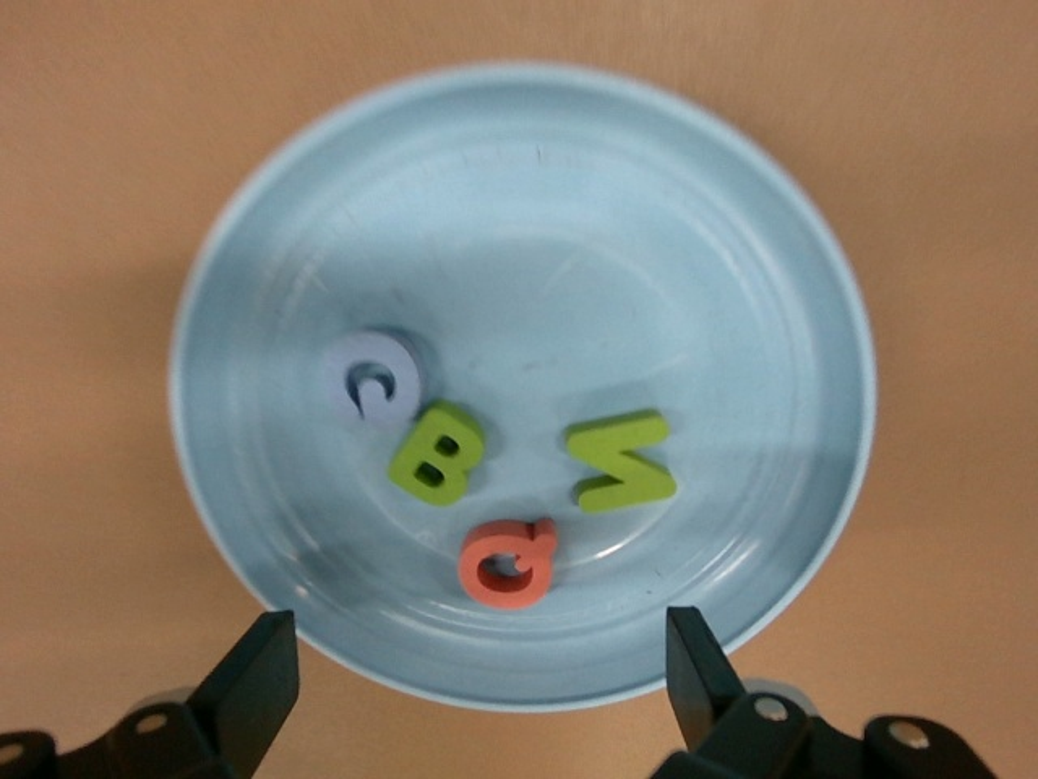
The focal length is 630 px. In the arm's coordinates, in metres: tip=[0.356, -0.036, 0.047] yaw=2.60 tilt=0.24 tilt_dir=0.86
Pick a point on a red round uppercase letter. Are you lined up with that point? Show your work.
Red round uppercase letter: pixel (506, 536)
Spot straight below the gripper: (493, 523)
Error right in the picture ~ 0.004 m
Error up in the picture ~ -0.003 m
Picture right, in the arm's axes = (cos(yaw), sin(yaw)) = (cos(2.60), sin(2.60)) = (-0.857, 0.516)
Picture up, in the arm's axes = (-sin(yaw), cos(yaw)) = (-0.516, -0.857)
Move = error right * picture right + error up * picture up = 0.004 * (-0.857, 0.516) + (-0.003) * (-0.516, -0.857) = (-0.002, 0.005) m
Goal = tip + move = (0.356, -0.036) + (-0.002, 0.005) = (0.354, -0.031) m
Distance to move = sqrt((-0.002)**2 + 0.005**2) = 0.005 m
Lined up (within 0.02 m)? 0.005 < 0.02, so yes
